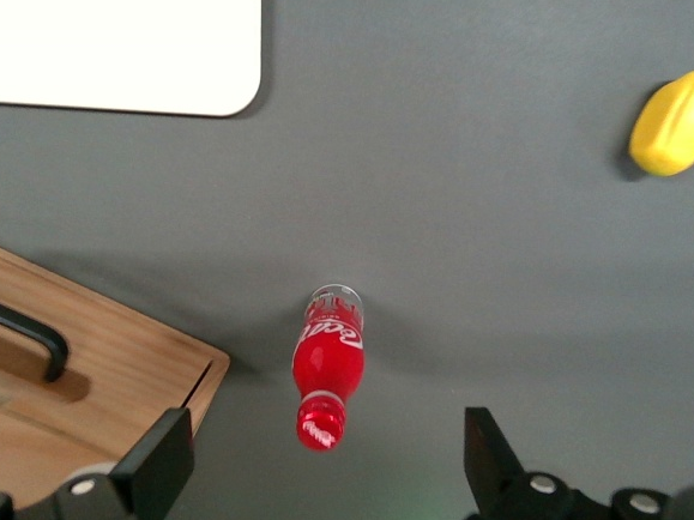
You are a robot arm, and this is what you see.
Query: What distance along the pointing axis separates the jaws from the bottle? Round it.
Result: 6 inches
